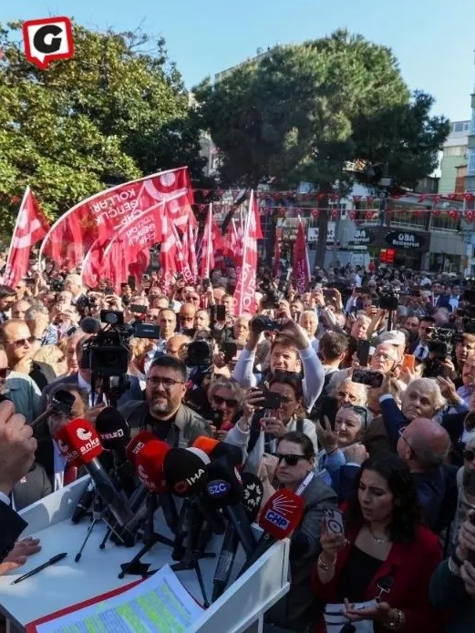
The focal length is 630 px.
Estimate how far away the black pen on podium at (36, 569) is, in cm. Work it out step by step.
Endpoints: (11, 583), (66, 553)
Real size ≈ 22.7 cm
Size in pixels = sqrt((66 - 11)^2 + (583 - 553)^2) = 63 px
Depth = focal length * real size / size in pixels = 630 * 22.7 / 63 = 227.0 cm
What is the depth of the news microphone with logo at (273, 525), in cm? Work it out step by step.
Endpoints: (300, 496), (240, 575)
Real size ≈ 35.3 cm
Size in pixels = sqrt((300 - 240)^2 + (575 - 496)^2) = 99 px
Depth = focal length * real size / size in pixels = 630 * 35.3 / 99 = 224.6 cm
